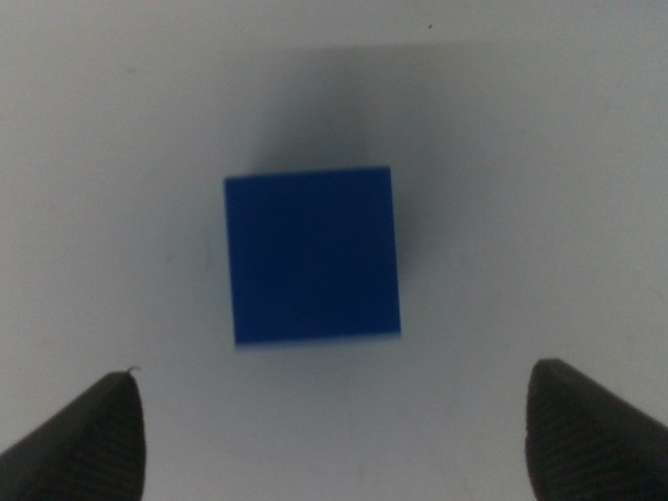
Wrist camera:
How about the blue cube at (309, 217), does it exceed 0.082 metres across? No.
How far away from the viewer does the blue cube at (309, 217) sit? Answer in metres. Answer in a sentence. The blue cube at (309, 217) sits about 0.190 metres away.
